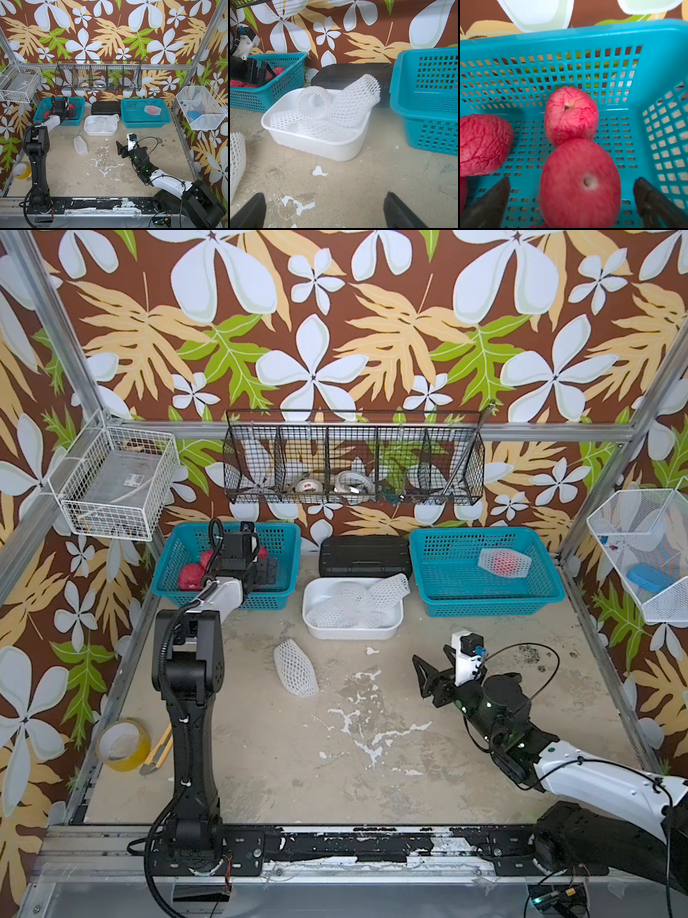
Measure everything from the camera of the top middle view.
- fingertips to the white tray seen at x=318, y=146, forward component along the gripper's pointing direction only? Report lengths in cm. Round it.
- Looks like 18 centimeters.
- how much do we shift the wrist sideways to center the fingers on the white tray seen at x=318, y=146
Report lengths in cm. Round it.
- Looks like 1 centimeter left.
